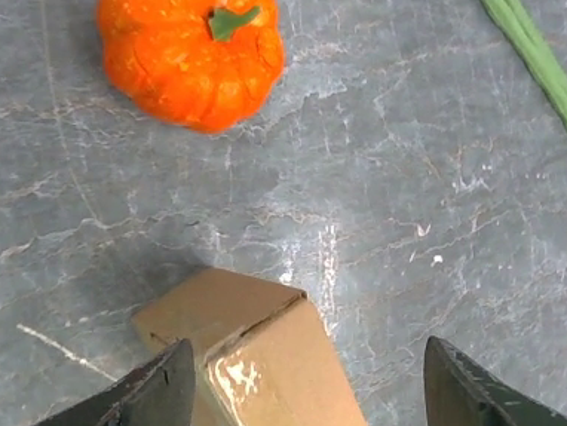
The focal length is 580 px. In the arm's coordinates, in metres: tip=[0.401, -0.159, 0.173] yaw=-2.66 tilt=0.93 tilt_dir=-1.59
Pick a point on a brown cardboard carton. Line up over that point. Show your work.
Brown cardboard carton: pixel (279, 423)
Going straight down, the gripper lands at: (133, 296)
Error right in the image ≈ 0.030 m
Error up in the image ≈ -0.043 m
Image right, in the arm's axes = (cos(yaw), sin(yaw)) = (cos(-2.66), sin(-2.66)) = (-0.886, -0.463)
Image up, in the arm's axes = (-sin(yaw), cos(yaw)) = (0.463, -0.886)
Move = error right × image right + error up × image up = 0.030 × (-0.886, -0.463) + (-0.043) × (0.463, -0.886) = (-0.046, 0.024) m
Target = tip + move = (0.401, -0.159) + (-0.046, 0.024) = (0.355, -0.135) m
Distance to move = √((-0.046)² + 0.024²) = 0.052 m
Lined up before the move (within 0.02 m)? 0.052 ≥ 0.02, so no
